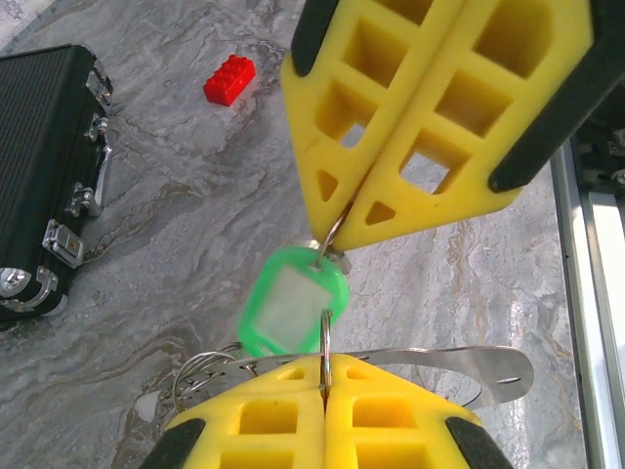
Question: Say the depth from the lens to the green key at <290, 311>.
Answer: around 96 millimeters

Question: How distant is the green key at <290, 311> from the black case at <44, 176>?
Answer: around 316 millimeters

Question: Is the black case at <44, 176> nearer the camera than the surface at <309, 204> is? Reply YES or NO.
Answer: NO

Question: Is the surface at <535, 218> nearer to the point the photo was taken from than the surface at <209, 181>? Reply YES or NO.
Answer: YES

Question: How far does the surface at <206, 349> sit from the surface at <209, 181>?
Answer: around 169 millimeters

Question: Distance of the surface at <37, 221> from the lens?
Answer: around 293 millimeters

